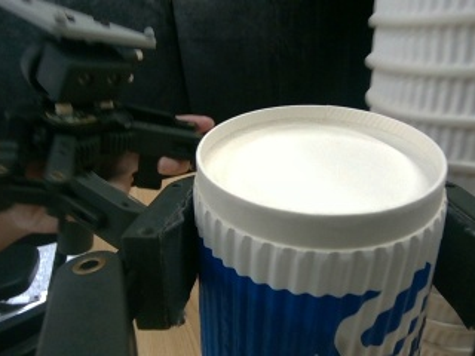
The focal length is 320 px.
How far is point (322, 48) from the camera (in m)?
1.320
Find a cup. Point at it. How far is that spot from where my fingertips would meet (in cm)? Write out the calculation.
Where the fingertips would meet: pixel (306, 196), depth: about 11.2 cm
Cup: pixel (316, 245), depth: about 5.9 cm
Forward = object depth - fingertip depth = 5.9 - 11.2 = -5.3 cm
Right of the fingertips: about -0.2 cm
Down from the fingertips: about 0.6 cm
Total distance = sqrt(forward^2 + right^2 + down^2) = sqrt((-5.3)^2 + (-0.2)^2 + 0.6^2) = 5.3 cm
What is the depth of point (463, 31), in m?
0.099
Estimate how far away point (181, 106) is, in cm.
118.9
